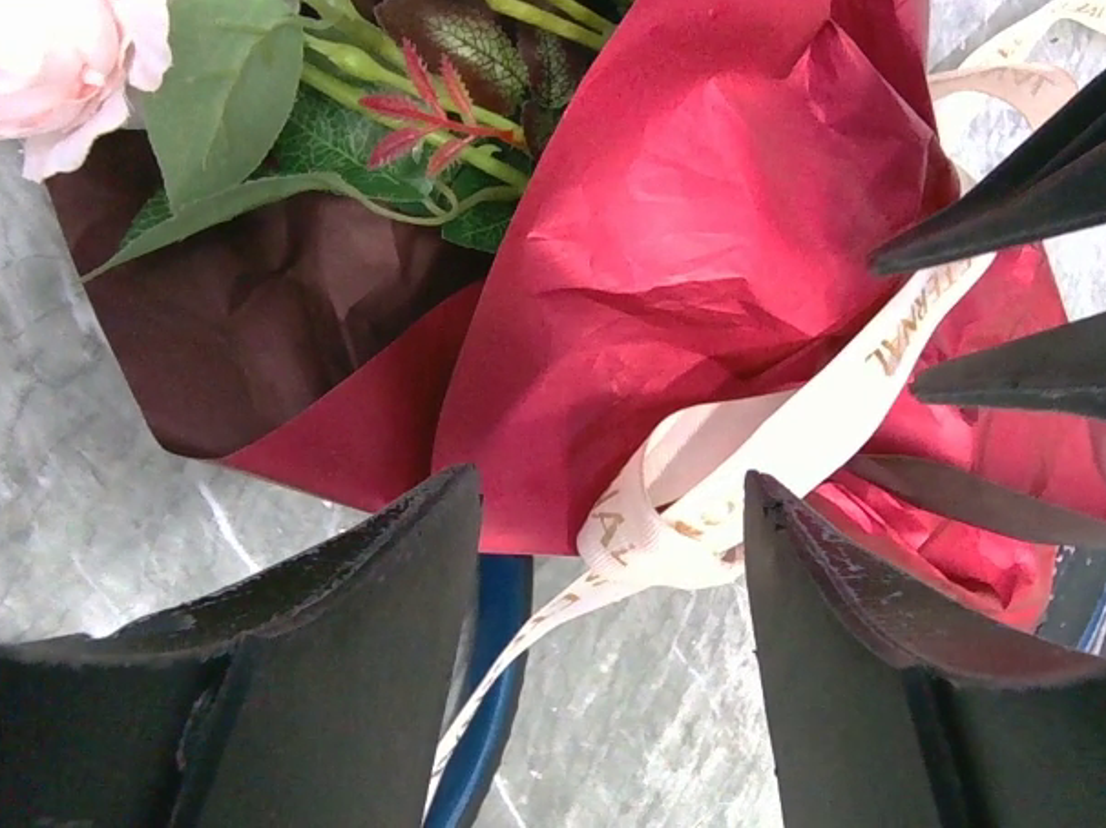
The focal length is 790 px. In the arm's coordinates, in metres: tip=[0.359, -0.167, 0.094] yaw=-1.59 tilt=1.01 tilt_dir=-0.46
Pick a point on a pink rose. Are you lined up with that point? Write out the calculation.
Pink rose: pixel (17, 35)
Going straight down, the gripper lands at: (507, 465)
Error right in the image ≈ -0.090 m
Error up in the image ≈ 0.071 m
Image right, in the arm's axes = (cos(yaw), sin(yaw)) = (cos(-1.59), sin(-1.59)) = (-0.019, -1.000)
Image up, in the arm's axes = (-sin(yaw), cos(yaw)) = (1.000, -0.019)
Move = error right · image right + error up · image up = -0.090 · (-0.019, -1.000) + 0.071 · (1.000, -0.019) = (0.073, 0.089) m
Goal = tip + move = (0.359, -0.167) + (0.073, 0.089) = (0.432, -0.078) m
Length of the move = √(0.073² + 0.089²) = 0.115 m
Lined up (within 0.02 m)? 0.115 ≥ 0.02, so no
